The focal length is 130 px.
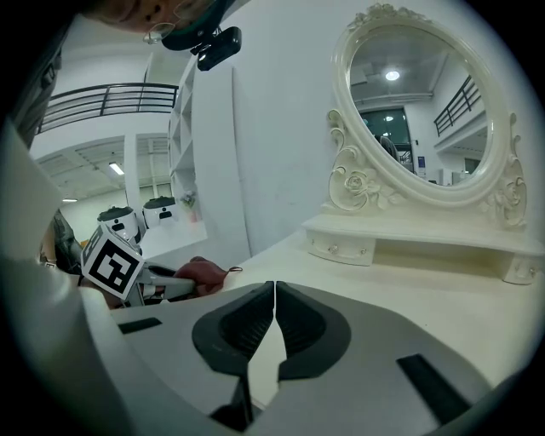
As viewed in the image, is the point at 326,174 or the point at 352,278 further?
the point at 326,174

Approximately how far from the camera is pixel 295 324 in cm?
7.5

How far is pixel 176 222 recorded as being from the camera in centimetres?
125.6

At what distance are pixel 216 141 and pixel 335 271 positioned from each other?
776mm

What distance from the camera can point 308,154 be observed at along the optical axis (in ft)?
1.439

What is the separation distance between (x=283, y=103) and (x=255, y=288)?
0.643 metres

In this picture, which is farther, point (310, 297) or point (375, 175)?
point (375, 175)

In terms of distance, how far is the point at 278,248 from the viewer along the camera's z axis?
42.3 cm

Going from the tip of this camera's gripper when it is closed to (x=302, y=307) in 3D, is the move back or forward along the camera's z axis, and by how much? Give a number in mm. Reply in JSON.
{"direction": "back", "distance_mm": 35}

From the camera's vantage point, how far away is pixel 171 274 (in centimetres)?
21.3

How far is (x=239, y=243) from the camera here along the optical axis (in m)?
0.767

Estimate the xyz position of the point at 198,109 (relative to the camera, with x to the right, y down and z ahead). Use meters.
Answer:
(-0.400, -0.572, 0.495)

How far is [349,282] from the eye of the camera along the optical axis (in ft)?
0.743

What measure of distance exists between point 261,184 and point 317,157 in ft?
1.010

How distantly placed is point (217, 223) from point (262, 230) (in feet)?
0.810

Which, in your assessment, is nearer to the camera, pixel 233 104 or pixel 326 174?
pixel 326 174

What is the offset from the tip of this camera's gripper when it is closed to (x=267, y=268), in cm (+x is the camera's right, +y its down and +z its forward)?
(-1.2, 7.6, 21.2)

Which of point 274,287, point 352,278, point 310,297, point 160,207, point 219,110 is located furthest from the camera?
point 160,207

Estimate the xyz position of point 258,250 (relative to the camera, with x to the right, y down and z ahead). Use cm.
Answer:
(-10.3, 19.9, 77.5)

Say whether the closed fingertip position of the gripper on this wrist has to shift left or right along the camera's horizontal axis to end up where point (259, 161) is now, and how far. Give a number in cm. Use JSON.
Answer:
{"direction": "left", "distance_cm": 7.2}

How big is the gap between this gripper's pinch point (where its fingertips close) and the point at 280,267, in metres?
0.222

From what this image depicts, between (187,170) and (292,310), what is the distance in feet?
4.439

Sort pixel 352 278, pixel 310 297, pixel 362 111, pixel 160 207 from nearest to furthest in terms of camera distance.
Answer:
pixel 310 297
pixel 352 278
pixel 362 111
pixel 160 207

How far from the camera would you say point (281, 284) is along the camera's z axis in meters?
0.099

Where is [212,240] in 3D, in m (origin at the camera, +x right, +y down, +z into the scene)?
(-0.332, 0.117, 0.638)

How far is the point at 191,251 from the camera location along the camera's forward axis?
0.556 meters

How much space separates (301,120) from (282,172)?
8.76 inches
